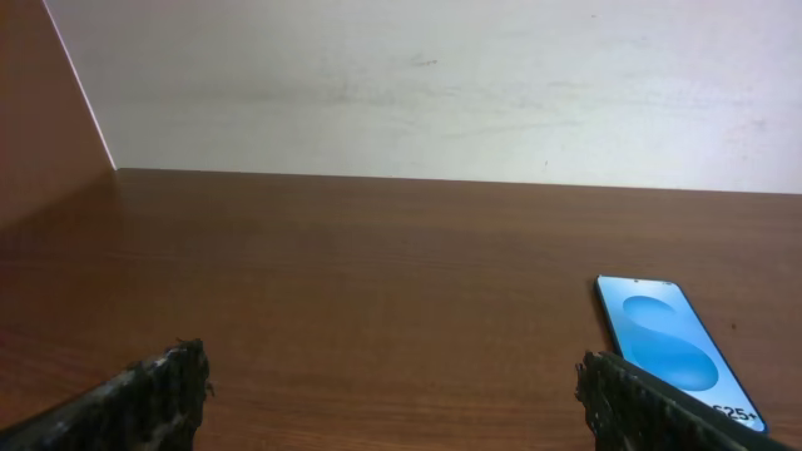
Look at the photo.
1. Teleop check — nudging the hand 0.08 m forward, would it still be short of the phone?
yes
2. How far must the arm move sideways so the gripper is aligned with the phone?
0.209 m to the right.
